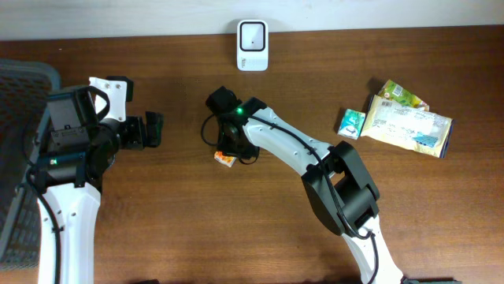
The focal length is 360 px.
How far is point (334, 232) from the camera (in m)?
0.574
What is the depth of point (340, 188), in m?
0.564
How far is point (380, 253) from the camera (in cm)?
61.3
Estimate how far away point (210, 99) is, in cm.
76.4
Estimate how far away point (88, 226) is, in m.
0.462
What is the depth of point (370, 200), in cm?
55.5
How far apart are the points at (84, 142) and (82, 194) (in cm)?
10.0
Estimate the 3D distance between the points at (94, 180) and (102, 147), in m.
0.056
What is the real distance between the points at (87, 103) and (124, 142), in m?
0.111
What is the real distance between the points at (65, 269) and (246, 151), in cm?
49.3
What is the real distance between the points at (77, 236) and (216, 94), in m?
0.401
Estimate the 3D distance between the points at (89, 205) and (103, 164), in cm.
7.0
